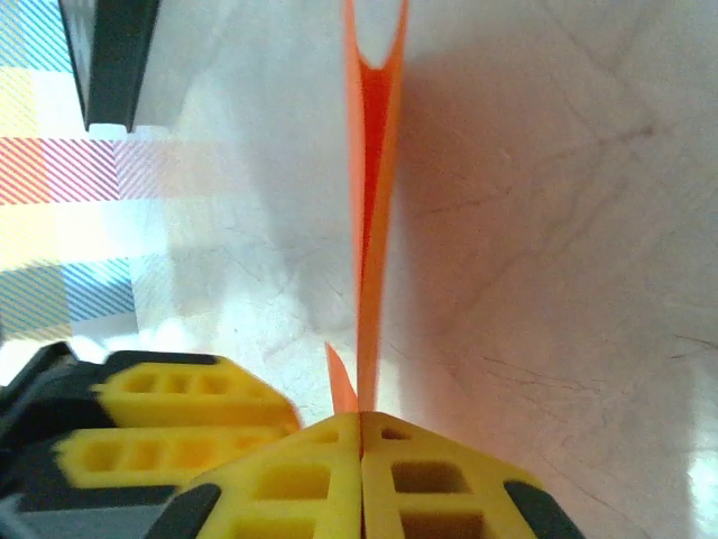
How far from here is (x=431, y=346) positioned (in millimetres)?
155

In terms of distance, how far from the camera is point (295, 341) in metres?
0.237

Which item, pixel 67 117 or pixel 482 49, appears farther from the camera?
pixel 67 117

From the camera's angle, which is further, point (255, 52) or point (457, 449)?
point (255, 52)

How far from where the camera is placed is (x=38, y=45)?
57.6 centimetres

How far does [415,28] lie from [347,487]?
0.134 m

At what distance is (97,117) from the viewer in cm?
43.7

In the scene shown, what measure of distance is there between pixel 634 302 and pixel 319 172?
0.134 meters

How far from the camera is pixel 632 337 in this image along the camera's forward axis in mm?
101

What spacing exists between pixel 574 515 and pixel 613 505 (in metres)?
0.013

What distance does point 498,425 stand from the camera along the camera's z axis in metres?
0.136

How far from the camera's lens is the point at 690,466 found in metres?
0.096

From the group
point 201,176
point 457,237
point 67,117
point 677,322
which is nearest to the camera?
point 677,322

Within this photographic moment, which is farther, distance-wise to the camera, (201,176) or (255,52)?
(201,176)

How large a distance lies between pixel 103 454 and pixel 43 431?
0.032 metres

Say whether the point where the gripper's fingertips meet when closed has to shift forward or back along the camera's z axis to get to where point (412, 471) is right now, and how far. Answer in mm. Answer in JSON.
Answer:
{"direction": "back", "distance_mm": 21}

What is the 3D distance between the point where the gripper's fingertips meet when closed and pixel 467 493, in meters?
0.034

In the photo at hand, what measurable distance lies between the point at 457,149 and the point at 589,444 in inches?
3.51

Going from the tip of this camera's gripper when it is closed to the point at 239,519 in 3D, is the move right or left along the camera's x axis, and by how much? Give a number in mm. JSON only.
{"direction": "left", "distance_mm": 17}

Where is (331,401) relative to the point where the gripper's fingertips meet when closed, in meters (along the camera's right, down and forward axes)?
(-0.012, 0.029, 0.124)

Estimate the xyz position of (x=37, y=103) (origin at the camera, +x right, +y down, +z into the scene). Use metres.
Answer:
(-0.423, -0.223, 0.583)

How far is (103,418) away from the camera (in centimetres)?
13.9

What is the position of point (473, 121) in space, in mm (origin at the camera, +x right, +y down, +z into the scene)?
(35, -43, 127)

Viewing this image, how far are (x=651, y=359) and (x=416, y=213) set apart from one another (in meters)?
0.080

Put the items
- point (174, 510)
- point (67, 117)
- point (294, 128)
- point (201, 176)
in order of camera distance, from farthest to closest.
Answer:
1. point (67, 117)
2. point (201, 176)
3. point (294, 128)
4. point (174, 510)

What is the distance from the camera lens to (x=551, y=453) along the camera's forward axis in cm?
12.3

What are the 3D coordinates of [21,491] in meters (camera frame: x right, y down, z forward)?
(-0.084, 0.056, 0.110)
